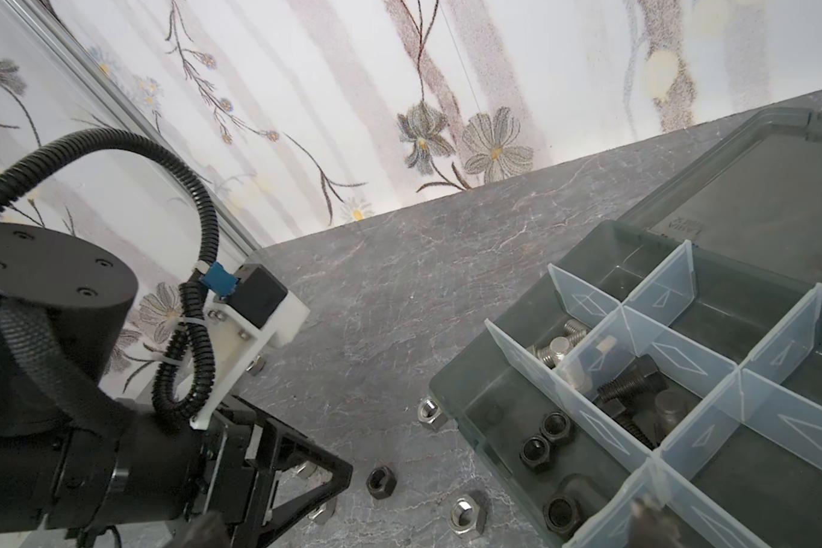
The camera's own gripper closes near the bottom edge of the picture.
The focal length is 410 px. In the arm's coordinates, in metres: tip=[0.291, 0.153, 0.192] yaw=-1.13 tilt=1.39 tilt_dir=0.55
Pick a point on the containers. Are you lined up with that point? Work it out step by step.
Containers: pixel (465, 394)
Going straight down, the gripper lands: below the picture
Gap right in the picture ≈ -0.048 m
Gap up in the picture ≈ 0.172 m
Picture right, in the arm's axes = (cos(yaw), sin(yaw)) = (cos(-1.13), sin(-1.13)) = (0.427, -0.904)
Picture up, in the arm's axes = (-sin(yaw), cos(yaw)) = (0.904, 0.427)
Move = gap right × picture right + gap up × picture up = -0.048 × (0.427, -0.904) + 0.172 × (0.904, 0.427) = (0.135, 0.117) m
Goal = tip + move = (0.291, 0.153) + (0.135, 0.117) = (0.426, 0.270) m
Distance to move = √(0.135² + 0.117²) = 0.179 m
Lined up (within 0.02 m)? 0.179 ≥ 0.02, so no
